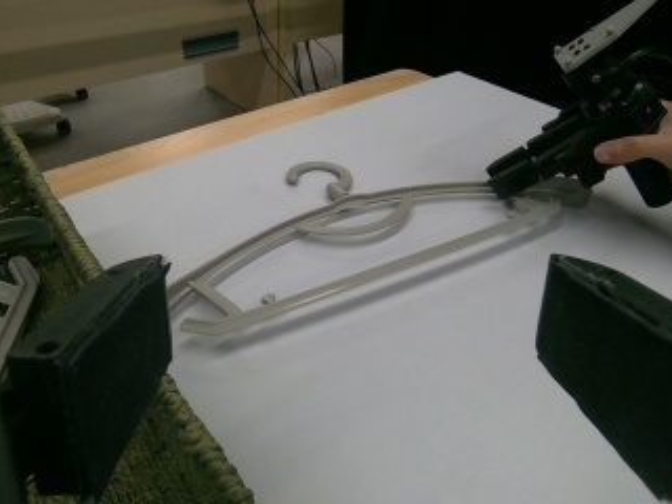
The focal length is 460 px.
- estimated depth of pixel x=633, y=158: 375mm.
- range pixel x=563, y=250 to pixel x=9, y=259: 434mm.
- sensor-to-pixel x=9, y=259 distance: 310mm.
- pixel x=563, y=250 z-depth: 394mm.
- distant one of pixel x=255, y=326, pixel x=22, y=47: Pixel x=22, y=47.
- pixel x=454, y=406 distance from viewpoint: 272mm.
- pixel x=280, y=477 camera distance: 231mm.
- range pixel x=454, y=406 to pixel x=22, y=47: 1388mm.
